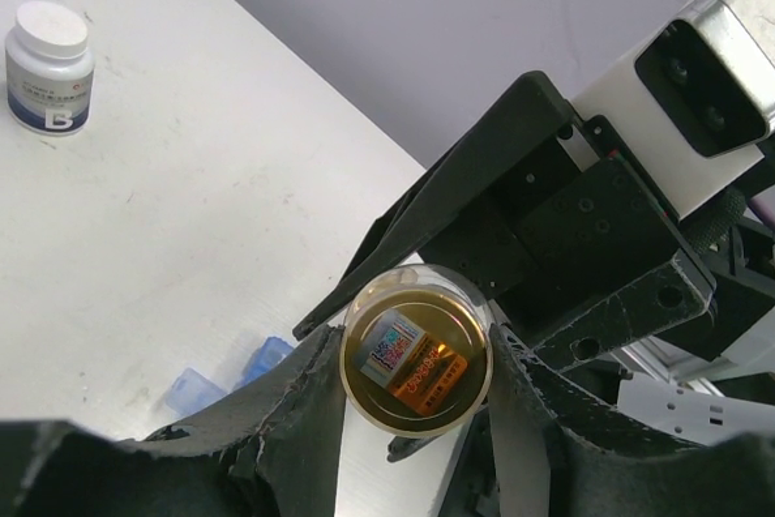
Q: How far away from the fingertips is the pill bottle near (x=47, y=52)?
A: 34.7cm
